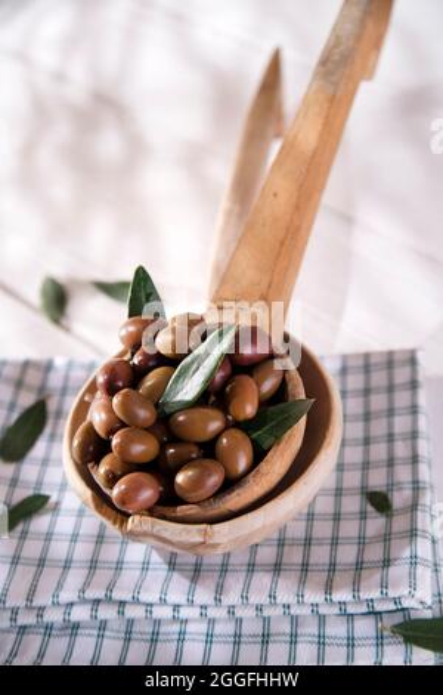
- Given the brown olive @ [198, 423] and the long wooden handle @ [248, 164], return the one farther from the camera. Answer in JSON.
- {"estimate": "long wooden handle"}
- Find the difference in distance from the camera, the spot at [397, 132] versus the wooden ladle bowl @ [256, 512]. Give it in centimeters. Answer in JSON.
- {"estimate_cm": 28.6}
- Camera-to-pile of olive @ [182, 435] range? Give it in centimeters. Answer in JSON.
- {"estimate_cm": 53.0}
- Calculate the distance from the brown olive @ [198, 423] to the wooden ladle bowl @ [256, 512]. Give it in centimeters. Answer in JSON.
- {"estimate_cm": 4.1}
